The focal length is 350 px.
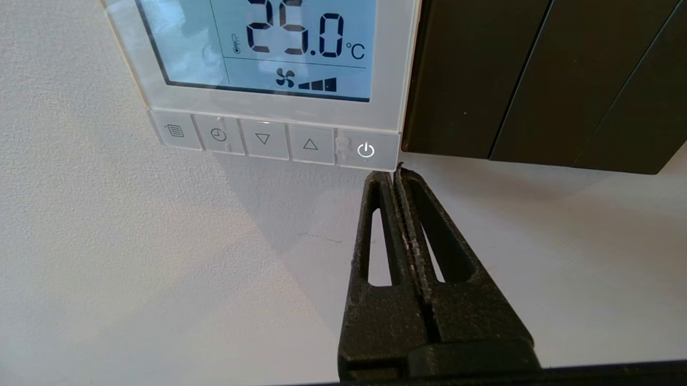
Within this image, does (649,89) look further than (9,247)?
No

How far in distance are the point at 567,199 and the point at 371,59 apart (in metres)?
0.111

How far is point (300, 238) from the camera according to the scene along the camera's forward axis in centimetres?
19.6

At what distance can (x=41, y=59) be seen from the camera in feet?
0.450

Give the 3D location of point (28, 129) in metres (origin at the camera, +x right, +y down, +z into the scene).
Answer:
(-0.149, -0.030, 0.164)

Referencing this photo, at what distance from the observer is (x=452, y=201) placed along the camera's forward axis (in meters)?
0.154

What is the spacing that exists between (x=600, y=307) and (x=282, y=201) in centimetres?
19.4

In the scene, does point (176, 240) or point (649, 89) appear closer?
point (649, 89)

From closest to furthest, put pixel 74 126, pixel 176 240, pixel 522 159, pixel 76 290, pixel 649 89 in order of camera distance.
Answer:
pixel 649 89, pixel 522 159, pixel 74 126, pixel 176 240, pixel 76 290

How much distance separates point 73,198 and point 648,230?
0.975 ft

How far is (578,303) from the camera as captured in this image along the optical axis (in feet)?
0.659

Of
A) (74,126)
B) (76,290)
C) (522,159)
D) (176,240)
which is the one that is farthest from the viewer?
(76,290)

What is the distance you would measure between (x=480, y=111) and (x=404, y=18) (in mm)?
38

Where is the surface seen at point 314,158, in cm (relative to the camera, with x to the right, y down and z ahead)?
(-1.0, -1.2, 11.8)

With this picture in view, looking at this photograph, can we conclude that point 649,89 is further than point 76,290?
No

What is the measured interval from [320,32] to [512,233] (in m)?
0.131

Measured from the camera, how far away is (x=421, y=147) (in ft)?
0.383

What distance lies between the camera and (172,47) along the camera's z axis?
10.0 cm

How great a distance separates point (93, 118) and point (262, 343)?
8.35 inches

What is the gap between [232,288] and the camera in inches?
9.42

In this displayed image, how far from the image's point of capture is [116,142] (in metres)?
0.163

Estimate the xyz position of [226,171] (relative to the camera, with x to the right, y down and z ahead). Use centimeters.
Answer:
(-5.6, -1.0, 16.7)

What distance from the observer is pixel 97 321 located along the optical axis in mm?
301
